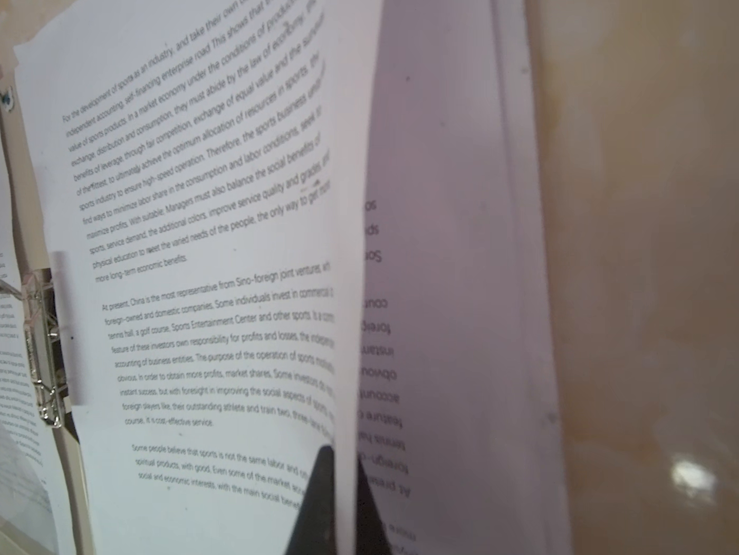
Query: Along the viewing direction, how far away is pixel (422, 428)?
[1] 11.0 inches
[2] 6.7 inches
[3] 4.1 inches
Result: [3]
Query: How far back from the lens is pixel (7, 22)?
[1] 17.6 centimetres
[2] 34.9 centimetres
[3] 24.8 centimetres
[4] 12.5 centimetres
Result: [1]
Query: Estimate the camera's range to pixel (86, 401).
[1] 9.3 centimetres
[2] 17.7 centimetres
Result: [2]
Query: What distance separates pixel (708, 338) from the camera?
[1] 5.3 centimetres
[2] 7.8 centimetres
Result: [2]
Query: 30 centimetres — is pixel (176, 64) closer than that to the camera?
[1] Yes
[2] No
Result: [1]
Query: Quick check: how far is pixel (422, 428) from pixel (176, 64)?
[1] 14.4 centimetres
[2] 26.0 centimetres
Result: [1]
